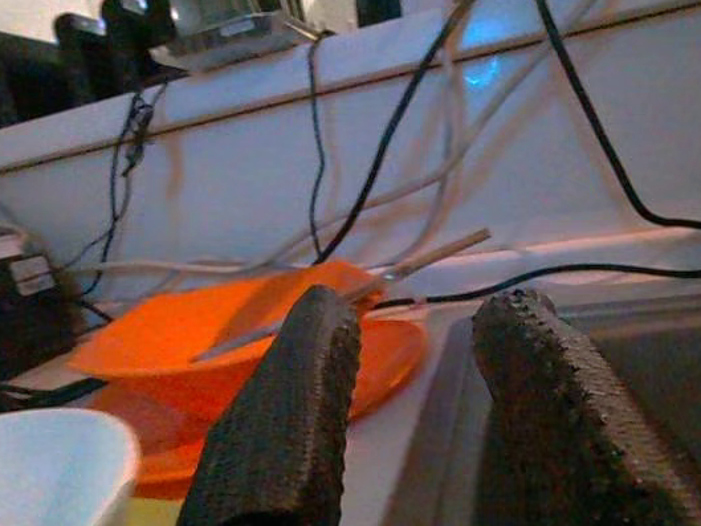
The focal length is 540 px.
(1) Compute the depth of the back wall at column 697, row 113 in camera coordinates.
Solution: 37.0 cm
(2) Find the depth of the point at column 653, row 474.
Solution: 5.6 cm
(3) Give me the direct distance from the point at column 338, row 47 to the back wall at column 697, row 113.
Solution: 27.1 cm
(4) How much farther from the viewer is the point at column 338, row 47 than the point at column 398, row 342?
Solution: 8.8 cm
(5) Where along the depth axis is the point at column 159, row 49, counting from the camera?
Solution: 43.4 cm
